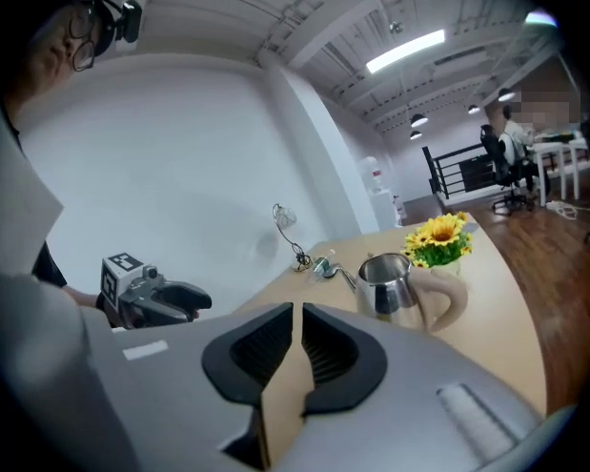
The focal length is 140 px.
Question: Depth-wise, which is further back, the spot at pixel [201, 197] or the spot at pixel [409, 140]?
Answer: the spot at pixel [409, 140]

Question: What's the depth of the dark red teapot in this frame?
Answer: not found

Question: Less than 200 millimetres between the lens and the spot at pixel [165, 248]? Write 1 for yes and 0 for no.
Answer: 0

